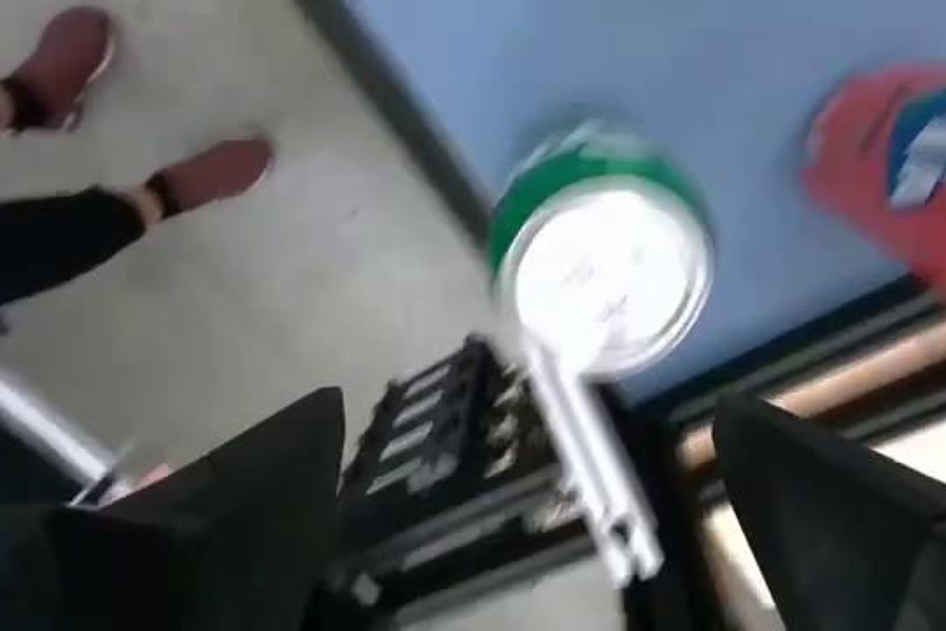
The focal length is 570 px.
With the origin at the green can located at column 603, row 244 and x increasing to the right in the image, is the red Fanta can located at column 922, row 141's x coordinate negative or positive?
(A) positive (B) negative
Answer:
A
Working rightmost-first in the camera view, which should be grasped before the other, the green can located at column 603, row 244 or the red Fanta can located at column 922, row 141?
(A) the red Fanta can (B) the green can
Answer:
A
